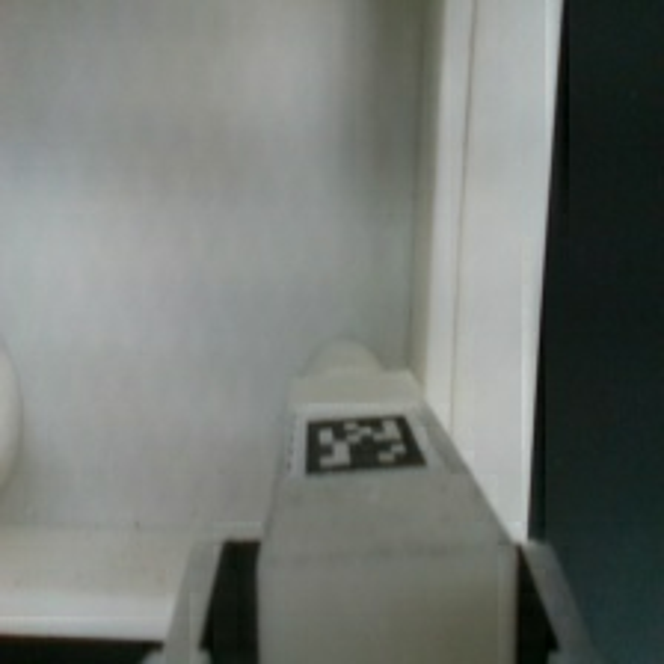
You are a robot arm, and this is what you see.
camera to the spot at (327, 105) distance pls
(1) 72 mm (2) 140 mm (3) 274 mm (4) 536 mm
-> (2)
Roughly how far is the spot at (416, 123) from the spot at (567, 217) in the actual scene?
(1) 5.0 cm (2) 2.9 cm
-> (1)
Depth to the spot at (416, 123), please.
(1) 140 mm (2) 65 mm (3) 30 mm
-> (1)
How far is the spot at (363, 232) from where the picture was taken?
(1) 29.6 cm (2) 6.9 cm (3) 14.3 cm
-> (3)
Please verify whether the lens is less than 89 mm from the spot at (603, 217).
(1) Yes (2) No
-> (2)
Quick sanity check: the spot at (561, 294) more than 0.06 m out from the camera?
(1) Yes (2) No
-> (1)
